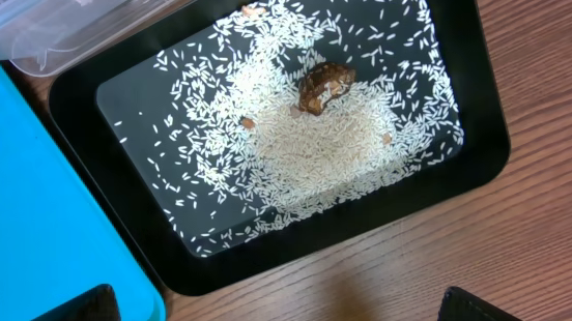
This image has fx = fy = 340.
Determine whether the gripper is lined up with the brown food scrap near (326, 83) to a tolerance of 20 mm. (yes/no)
no
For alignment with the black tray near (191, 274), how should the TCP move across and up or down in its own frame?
left by 74 mm, down by 121 mm
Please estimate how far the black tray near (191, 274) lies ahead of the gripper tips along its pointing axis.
154 mm
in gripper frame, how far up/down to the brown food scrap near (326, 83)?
up by 37 mm
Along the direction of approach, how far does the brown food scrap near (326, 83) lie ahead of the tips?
161 mm
